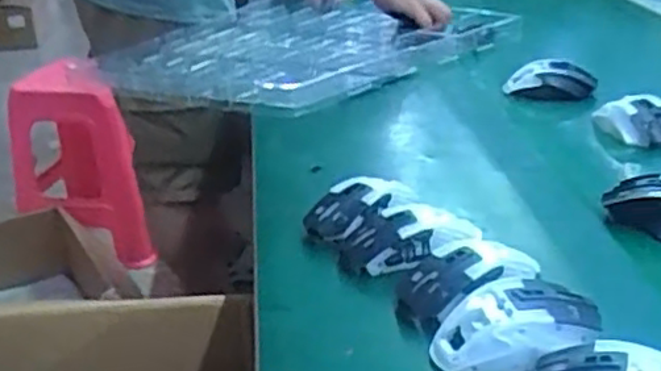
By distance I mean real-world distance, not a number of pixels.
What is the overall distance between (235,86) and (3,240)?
1191mm

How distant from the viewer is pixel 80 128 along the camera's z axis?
213.6cm

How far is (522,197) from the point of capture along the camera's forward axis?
2.438 ft

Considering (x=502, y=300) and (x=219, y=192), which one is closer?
(x=502, y=300)

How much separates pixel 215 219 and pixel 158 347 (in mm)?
740

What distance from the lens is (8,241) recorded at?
200.5cm

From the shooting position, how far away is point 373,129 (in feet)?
3.055

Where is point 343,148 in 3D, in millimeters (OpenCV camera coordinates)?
(14, -42, 901)

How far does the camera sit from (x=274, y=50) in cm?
123.5

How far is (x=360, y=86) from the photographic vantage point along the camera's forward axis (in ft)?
3.518

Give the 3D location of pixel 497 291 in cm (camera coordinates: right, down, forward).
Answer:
(11.4, 7.3, 54.3)

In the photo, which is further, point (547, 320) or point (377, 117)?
point (377, 117)

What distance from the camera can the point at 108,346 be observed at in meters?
0.813

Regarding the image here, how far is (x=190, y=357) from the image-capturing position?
807mm

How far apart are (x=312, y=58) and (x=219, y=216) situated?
1.626ft

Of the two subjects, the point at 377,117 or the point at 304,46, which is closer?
the point at 377,117

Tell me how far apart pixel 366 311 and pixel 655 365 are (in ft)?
0.730

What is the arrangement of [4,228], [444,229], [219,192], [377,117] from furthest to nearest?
[4,228] > [219,192] > [377,117] > [444,229]

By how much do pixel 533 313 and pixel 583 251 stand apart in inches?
6.62

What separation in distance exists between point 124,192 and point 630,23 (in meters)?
1.399

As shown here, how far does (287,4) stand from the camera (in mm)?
1518

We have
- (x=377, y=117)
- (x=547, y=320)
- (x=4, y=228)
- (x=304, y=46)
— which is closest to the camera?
(x=547, y=320)

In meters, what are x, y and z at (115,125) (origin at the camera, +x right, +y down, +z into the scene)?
(-0.544, -0.152, 2.079)
